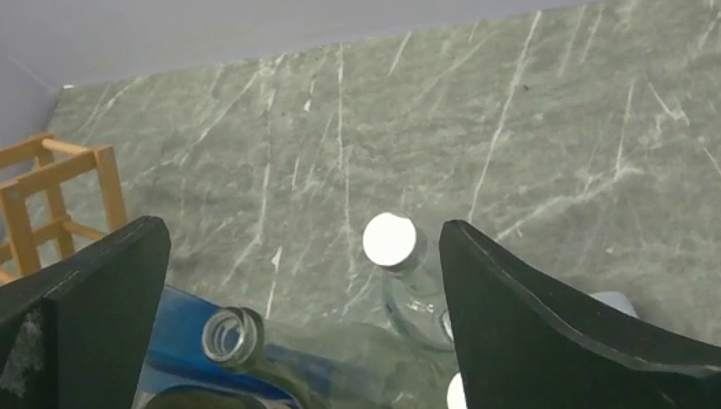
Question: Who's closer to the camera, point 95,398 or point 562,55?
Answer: point 95,398

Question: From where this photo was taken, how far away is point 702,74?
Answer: 55.1 cm

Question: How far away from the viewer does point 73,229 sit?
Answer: 68.9 cm

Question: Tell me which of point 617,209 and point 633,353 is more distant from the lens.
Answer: point 617,209

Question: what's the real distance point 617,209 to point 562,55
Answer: 17.5 cm

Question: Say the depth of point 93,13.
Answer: 77.5 cm

